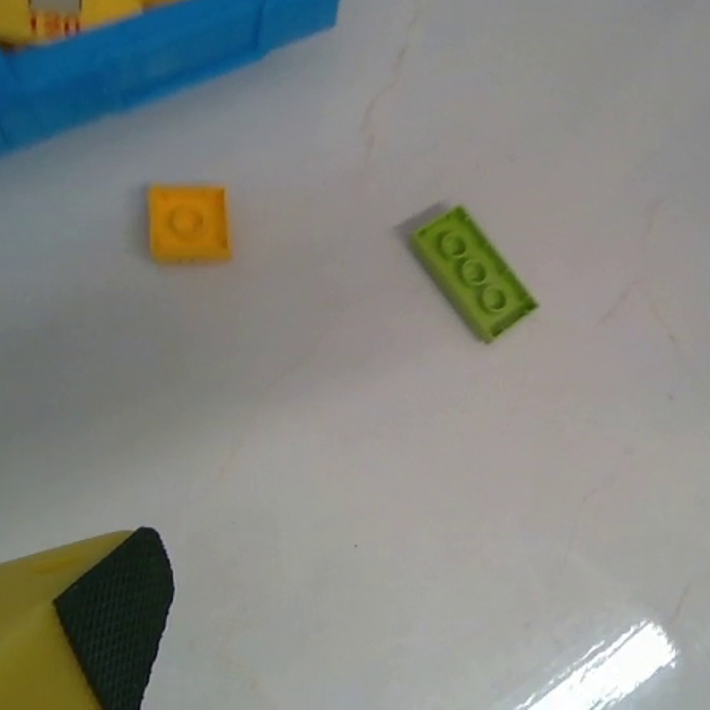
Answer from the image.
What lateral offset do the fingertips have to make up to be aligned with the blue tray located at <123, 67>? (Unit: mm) Left: 125 millimetres
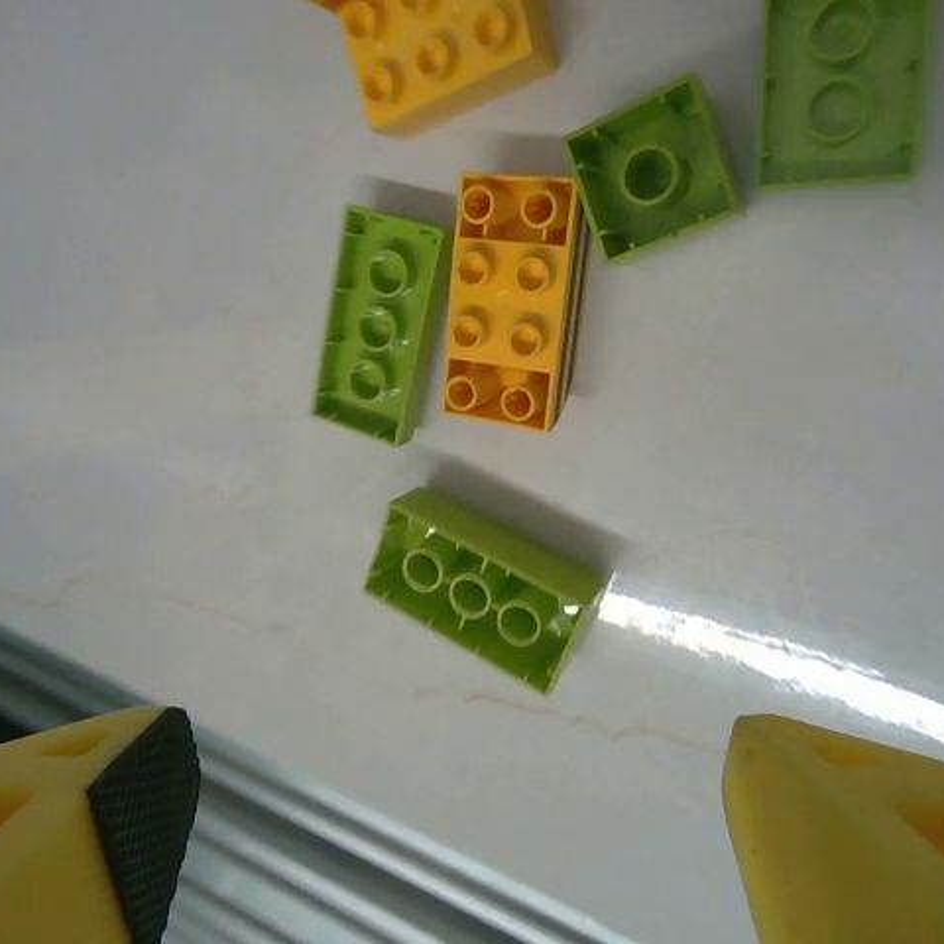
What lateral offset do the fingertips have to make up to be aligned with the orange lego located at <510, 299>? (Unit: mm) Right: 14 millimetres
